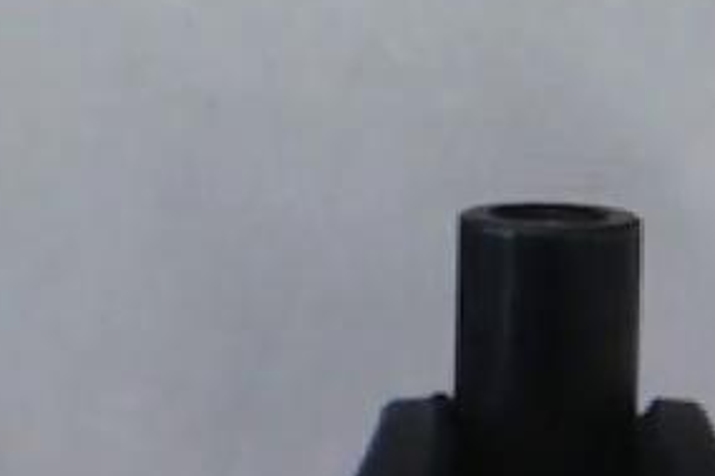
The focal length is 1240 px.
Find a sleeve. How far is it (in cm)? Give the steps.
Location: (547, 293)
Edges: (451, 399), (638, 401)
Size in the image = sqrt((638 - 451)^2 + (401 - 399)^2) = 187 px
Real size: about 1.7 cm
Distance = focal length * real size / size in the image = 1240 * 1.7 / 187 = 11.3 cm
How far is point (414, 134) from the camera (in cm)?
33.7
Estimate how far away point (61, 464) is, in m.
0.322
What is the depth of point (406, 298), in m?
0.324
